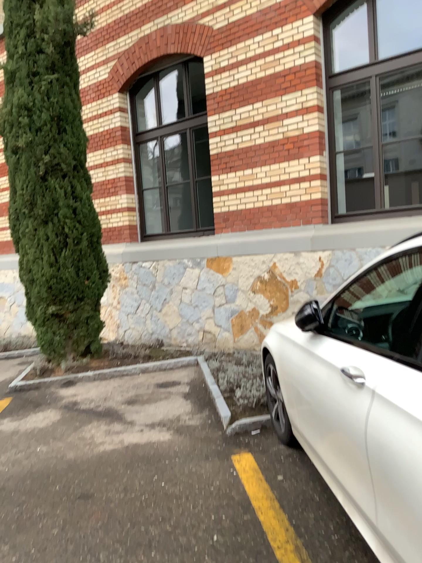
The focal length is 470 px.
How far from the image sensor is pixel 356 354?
191cm

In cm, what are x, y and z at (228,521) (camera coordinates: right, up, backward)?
(10, -132, -251)

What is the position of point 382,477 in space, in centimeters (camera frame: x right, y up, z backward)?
(56, -66, -152)

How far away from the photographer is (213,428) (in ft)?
12.5

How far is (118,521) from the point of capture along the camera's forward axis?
2604mm

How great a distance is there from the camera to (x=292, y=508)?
2559 millimetres

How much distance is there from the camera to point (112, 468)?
10.7 ft

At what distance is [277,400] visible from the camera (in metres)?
3.25

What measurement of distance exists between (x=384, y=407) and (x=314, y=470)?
1.56 metres

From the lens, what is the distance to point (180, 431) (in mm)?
3838

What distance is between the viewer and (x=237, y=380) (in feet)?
14.3

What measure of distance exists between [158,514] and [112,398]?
2.37m

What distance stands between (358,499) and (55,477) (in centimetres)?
221

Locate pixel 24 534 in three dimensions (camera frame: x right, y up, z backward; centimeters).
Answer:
(-102, -142, -256)

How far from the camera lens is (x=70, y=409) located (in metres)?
4.63
